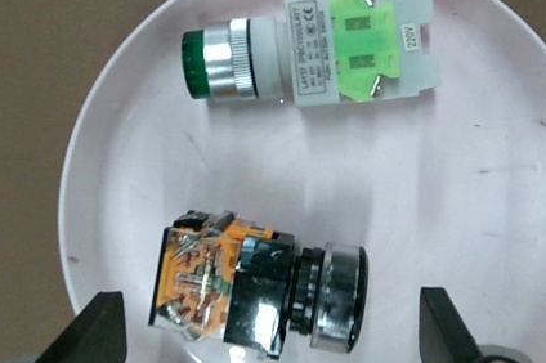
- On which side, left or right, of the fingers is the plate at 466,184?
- right
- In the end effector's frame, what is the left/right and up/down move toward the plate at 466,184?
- right by 6.9 cm and up by 3.4 cm
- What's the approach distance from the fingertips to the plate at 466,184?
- ~2.3 cm
